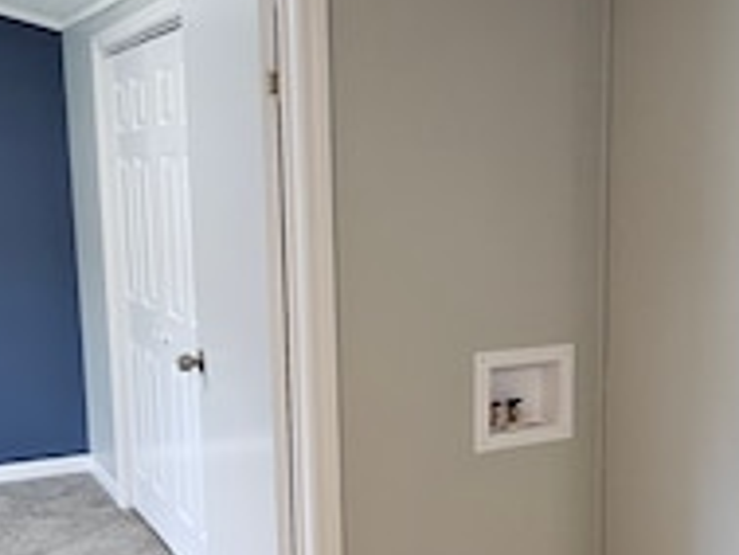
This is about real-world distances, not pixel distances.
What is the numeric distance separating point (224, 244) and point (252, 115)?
41cm

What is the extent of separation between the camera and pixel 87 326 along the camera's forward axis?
17.9 feet

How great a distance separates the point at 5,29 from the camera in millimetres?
5319

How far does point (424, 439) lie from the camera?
2397mm

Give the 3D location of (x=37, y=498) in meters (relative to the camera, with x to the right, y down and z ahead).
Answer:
(-1.41, 1.03, 5.19)

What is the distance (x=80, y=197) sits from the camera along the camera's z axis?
533cm

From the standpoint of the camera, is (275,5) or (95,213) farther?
(95,213)

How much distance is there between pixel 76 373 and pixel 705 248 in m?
4.06

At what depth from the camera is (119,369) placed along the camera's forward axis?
4.94m

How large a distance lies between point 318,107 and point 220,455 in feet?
3.55

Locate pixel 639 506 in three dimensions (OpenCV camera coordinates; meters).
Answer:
(0.68, 0.58, 2.45)

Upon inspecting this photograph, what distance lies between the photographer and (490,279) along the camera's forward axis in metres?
2.41

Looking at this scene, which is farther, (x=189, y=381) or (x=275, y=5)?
(x=189, y=381)

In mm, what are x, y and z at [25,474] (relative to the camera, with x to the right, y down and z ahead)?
(-1545, 971, 5497)

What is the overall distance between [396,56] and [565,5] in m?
0.46

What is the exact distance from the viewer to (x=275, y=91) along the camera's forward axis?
227 cm

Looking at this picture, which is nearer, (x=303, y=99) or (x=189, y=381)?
(x=303, y=99)

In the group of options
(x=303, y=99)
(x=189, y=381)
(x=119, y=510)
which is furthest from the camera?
(x=119, y=510)

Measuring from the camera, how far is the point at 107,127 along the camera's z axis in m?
4.74

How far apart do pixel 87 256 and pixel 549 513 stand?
130 inches

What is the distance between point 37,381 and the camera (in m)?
5.53

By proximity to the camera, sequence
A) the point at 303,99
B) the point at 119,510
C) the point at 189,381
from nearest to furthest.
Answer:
the point at 303,99 < the point at 189,381 < the point at 119,510

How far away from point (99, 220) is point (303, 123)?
2959mm
